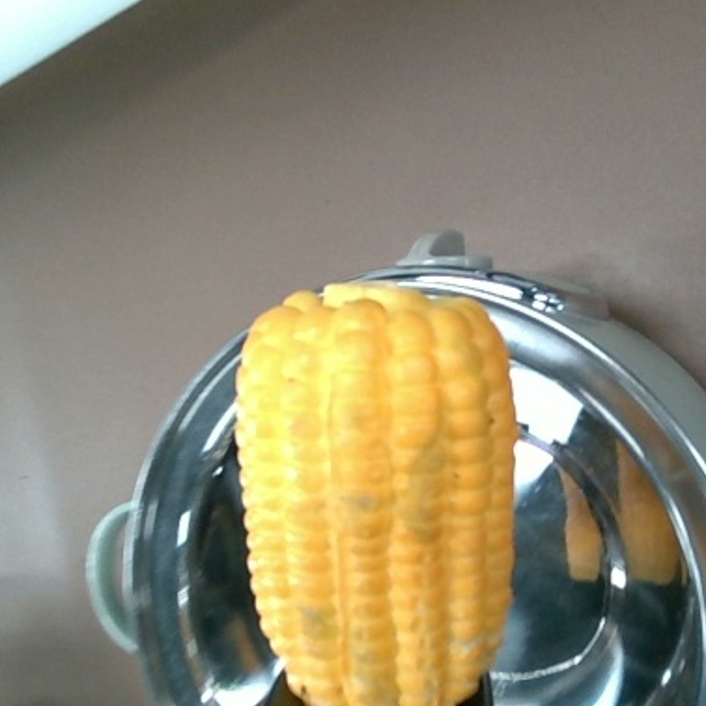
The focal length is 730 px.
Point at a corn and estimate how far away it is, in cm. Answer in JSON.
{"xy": [374, 402], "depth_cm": 10.9}
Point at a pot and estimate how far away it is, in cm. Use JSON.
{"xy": [703, 635], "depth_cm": 22.0}
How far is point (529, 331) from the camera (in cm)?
23.4
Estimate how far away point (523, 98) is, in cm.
36.0
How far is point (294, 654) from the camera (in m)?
0.12
